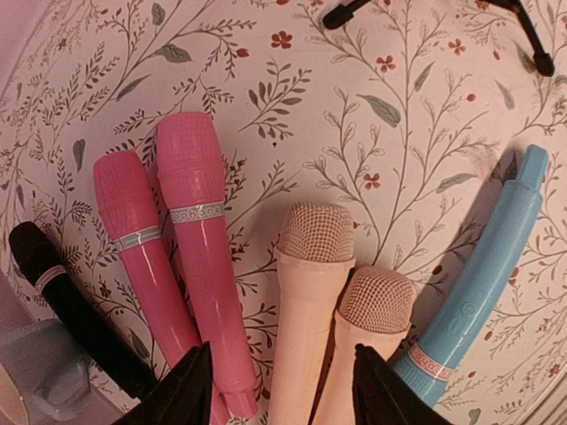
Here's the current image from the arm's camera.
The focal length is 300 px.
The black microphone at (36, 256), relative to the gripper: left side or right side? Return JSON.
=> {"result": "left"}
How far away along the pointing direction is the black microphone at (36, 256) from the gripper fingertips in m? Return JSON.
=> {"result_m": 0.113}
